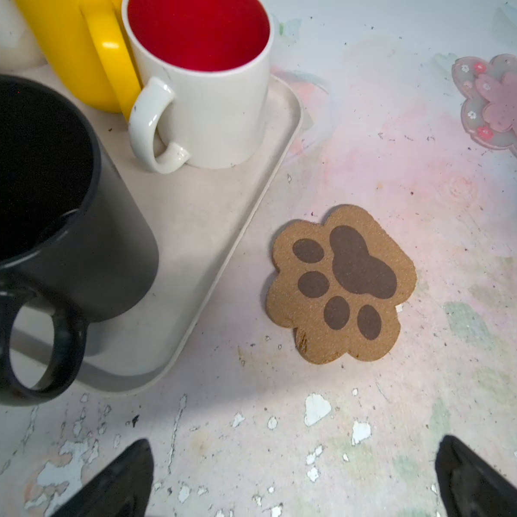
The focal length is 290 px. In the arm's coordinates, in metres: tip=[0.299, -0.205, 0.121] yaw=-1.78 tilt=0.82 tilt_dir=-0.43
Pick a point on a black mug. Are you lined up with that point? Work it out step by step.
Black mug: pixel (3, 179)
Going straight down, the gripper lands at: (258, 409)
Offset right in the picture: about -0.142 m
Offset up in the picture: about 0.111 m
Picture right, in the arm's axes = (cos(yaw), sin(yaw)) = (cos(-1.78), sin(-1.78)) = (-0.208, -0.978)
Picture up, in the arm's axes = (-sin(yaw), cos(yaw)) = (0.978, -0.208)
Move = offset right * picture right + offset up * picture up = -0.142 * (-0.208, -0.978) + 0.111 * (0.978, -0.208) = (0.138, 0.116) m
Target = tip + move = (0.299, -0.205) + (0.138, 0.116) = (0.437, -0.089) m
Length of the move = sqrt(0.138^2 + 0.116^2) = 0.180 m
Lined up (within 0.02 m)? 0.180 >= 0.02, so no
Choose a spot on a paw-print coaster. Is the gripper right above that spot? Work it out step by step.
Paw-print coaster: pixel (341, 282)
Going straight down, the gripper lands at: (258, 409)
Offset right in the picture: about 0.062 m
Offset up in the picture: about 0.085 m
Picture right, in the arm's axes = (cos(yaw), sin(yaw)) = (cos(-1.78), sin(-1.78)) = (-0.208, -0.978)
Picture up, in the arm's axes = (-sin(yaw), cos(yaw)) = (0.978, -0.208)
Move = offset right * picture right + offset up * picture up = 0.062 * (-0.208, -0.978) + 0.085 * (0.978, -0.208) = (0.070, -0.078) m
Target = tip + move = (0.299, -0.205) + (0.070, -0.078) = (0.369, -0.283) m
Length of the move = sqrt(0.070^2 + (-0.078)^2) = 0.105 m
Lined up (within 0.02 m)? 0.105 >= 0.02, so no
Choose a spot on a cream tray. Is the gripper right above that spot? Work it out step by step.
Cream tray: pixel (203, 250)
Going straight down, the gripper lands at: (258, 409)
Offset right in the picture: about -0.044 m
Offset up in the picture: about 0.102 m
Picture right, in the arm's axes = (cos(yaw), sin(yaw)) = (cos(-1.78), sin(-1.78)) = (-0.208, -0.978)
Picture up, in the arm's axes = (-sin(yaw), cos(yaw)) = (0.978, -0.208)
Move = offset right * picture right + offset up * picture up = -0.044 * (-0.208, -0.978) + 0.102 * (0.978, -0.208) = (0.109, 0.022) m
Target = tip + move = (0.299, -0.205) + (0.109, 0.022) = (0.408, -0.183) m
Length of the move = sqrt(0.109^2 + 0.022^2) = 0.111 m
Lined up (within 0.02 m)? 0.111 >= 0.02, so no
